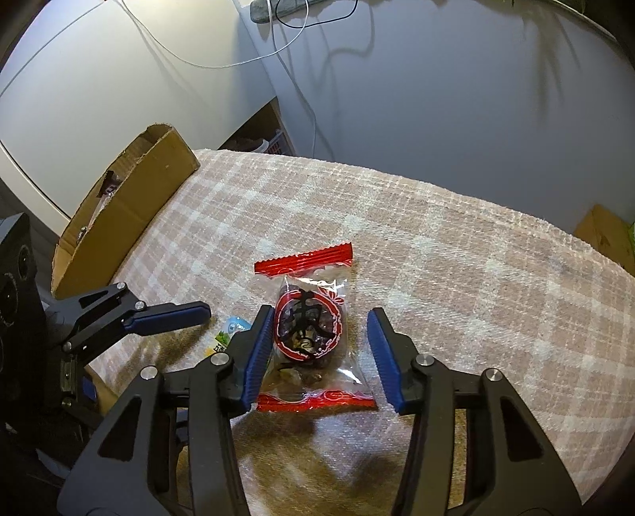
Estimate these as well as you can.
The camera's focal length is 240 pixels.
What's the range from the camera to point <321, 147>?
approx. 75.4 cm
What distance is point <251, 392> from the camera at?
approx. 6.9 cm
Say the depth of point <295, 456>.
approx. 9.6 cm
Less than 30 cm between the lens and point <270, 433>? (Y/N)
Y
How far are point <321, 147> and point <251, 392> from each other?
approx. 78.7 cm
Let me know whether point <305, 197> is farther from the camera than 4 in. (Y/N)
Y
